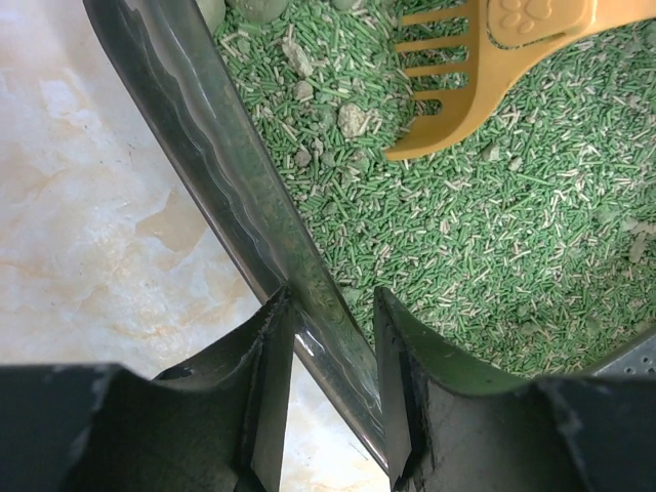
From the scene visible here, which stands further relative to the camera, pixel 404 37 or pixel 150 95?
pixel 404 37

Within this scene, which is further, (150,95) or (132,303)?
(132,303)

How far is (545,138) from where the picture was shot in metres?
0.204

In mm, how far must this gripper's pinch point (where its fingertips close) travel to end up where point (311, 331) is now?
16

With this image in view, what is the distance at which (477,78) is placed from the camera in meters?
0.147

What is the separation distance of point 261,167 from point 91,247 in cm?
13.7

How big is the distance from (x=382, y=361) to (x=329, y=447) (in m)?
0.166

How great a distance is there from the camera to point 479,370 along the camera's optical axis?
0.077 meters

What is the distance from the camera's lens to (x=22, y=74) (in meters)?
0.184

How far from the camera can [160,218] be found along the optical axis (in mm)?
210

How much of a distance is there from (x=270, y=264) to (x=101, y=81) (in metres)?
0.131

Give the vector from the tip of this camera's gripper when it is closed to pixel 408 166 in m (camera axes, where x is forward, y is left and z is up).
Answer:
(0.042, -0.035, 0.057)

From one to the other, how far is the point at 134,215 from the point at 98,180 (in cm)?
2.4

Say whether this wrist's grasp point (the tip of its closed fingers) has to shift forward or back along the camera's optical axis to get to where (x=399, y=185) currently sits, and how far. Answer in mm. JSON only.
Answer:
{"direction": "forward", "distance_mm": 40}

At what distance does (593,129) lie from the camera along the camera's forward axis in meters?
0.212

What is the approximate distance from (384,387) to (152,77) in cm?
12.7

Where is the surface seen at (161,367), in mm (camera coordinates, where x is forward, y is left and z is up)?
(227, 98, -69)

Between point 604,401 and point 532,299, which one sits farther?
point 532,299

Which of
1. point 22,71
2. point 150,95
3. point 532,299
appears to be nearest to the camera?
point 150,95

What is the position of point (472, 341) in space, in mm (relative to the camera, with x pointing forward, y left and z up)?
(237, -82, -57)

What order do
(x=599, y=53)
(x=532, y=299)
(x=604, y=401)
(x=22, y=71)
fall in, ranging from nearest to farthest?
(x=604, y=401), (x=22, y=71), (x=599, y=53), (x=532, y=299)

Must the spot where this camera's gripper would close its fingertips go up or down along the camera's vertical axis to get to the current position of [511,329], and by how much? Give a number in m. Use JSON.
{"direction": "down", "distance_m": 0.031}

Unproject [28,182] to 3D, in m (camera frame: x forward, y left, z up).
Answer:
(0.194, 0.150, 0.031)

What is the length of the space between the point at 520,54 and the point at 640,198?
15.9 cm

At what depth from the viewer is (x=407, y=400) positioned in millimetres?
86

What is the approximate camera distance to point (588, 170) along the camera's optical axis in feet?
0.707

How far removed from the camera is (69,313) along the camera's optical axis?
0.211 m
